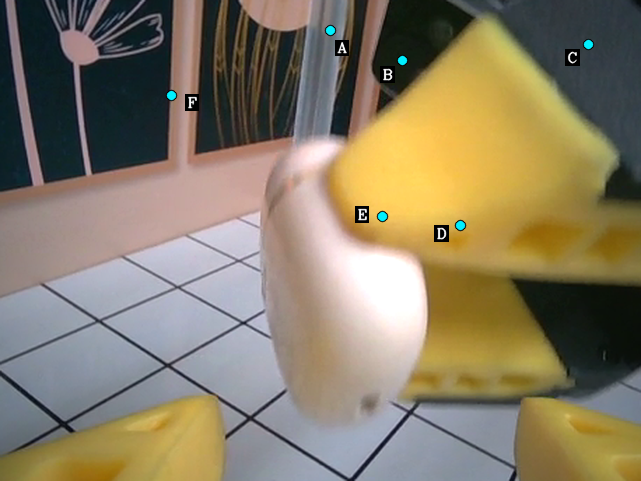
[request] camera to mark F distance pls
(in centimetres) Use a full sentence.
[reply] Mark F is at a depth of 66.9 cm.
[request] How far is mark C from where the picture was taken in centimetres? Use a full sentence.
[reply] Relative to the camera, mark C sits at a depth of 8.0 cm.
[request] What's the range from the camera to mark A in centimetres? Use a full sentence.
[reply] Measured from the camera, mark A is 82.8 cm away.
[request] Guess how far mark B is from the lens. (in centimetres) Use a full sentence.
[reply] The depth of mark B is 18.0 cm.
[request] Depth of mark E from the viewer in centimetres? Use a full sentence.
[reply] The z-distance from the camera to mark E is 7.8 cm.
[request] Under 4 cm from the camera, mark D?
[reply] no
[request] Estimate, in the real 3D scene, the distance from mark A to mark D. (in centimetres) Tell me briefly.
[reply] Straight-line distance, mark A to mark D: 81.5 cm.
